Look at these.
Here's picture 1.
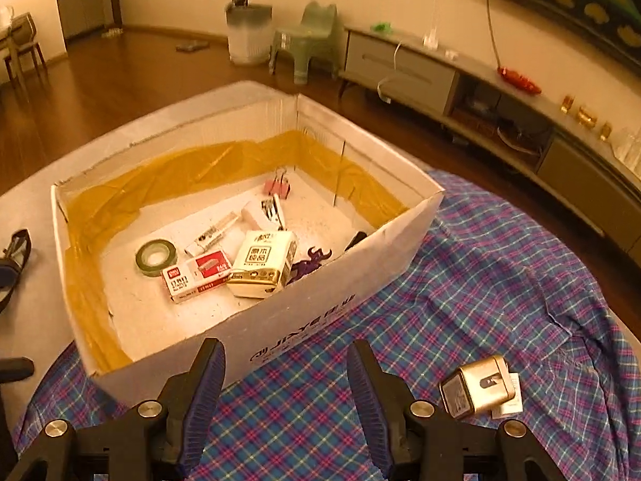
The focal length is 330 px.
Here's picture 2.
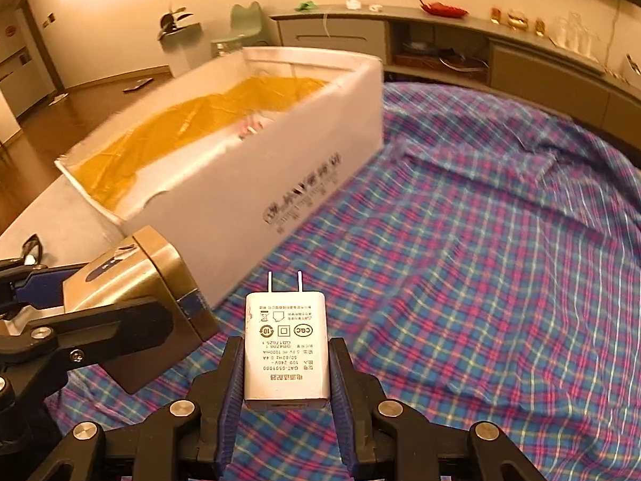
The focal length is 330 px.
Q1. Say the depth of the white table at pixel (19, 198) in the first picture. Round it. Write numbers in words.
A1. Forty-four centimetres

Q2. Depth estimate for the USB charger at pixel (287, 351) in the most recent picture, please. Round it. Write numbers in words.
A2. Eleven centimetres

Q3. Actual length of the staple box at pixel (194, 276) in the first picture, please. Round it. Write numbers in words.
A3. Seven centimetres

